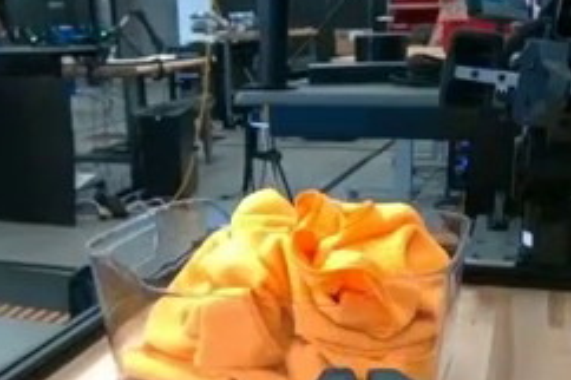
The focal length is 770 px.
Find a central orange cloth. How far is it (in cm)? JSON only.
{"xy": [305, 293], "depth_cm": 47.5}
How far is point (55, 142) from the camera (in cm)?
415.2
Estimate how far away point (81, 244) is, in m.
3.943
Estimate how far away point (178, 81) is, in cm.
533.9
